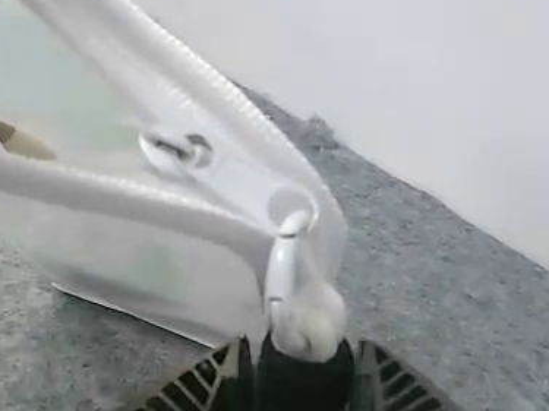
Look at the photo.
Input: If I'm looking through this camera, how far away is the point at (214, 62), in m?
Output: Approximately 0.572 m.
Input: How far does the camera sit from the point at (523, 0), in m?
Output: 0.380 m, roughly.
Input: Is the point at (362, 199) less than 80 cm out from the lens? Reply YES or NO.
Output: YES
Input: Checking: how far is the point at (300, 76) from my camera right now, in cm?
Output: It's roughly 50.8 cm from the lens.
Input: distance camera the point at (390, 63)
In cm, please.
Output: Around 45.1 cm.
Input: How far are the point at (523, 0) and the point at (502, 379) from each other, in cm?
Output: roughly 21.7 cm
